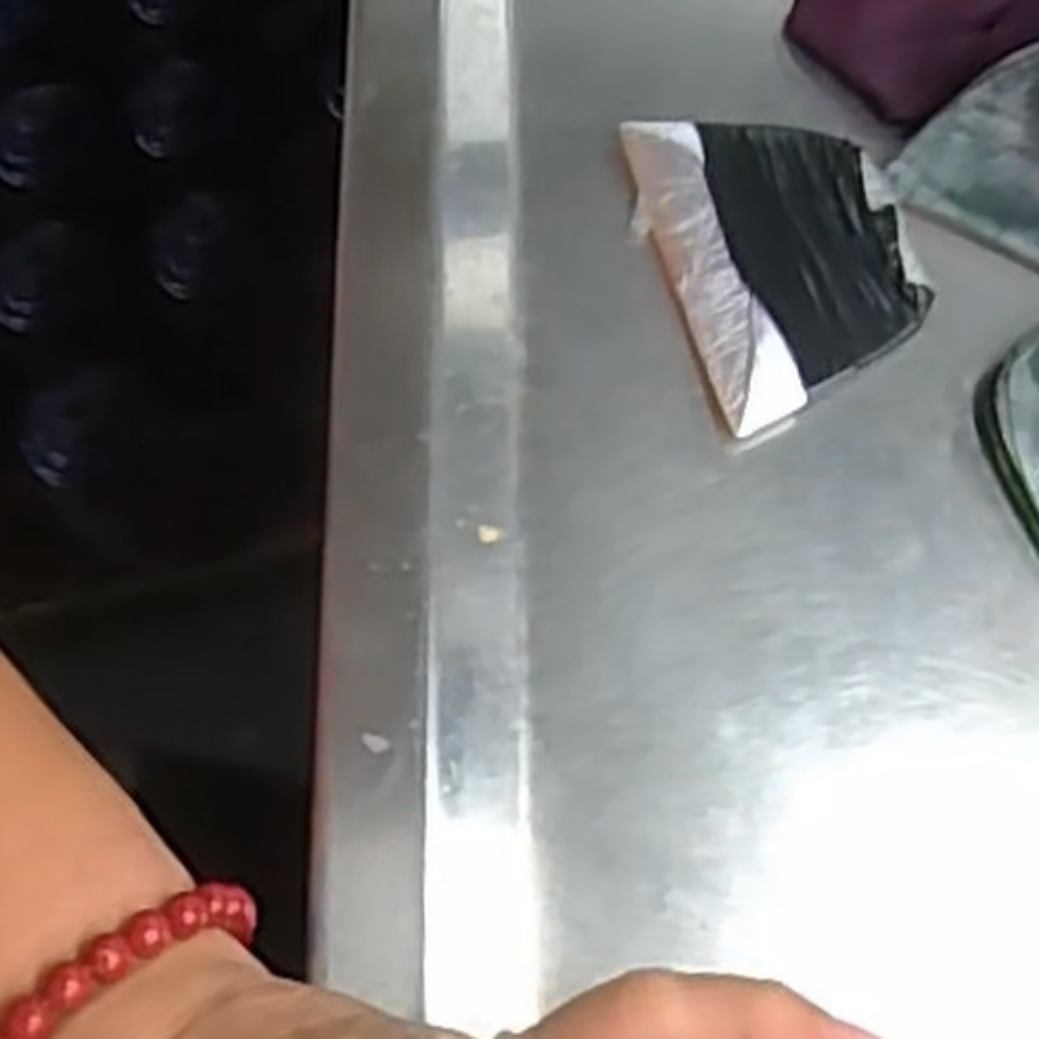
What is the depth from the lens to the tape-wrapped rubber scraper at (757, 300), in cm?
37.0
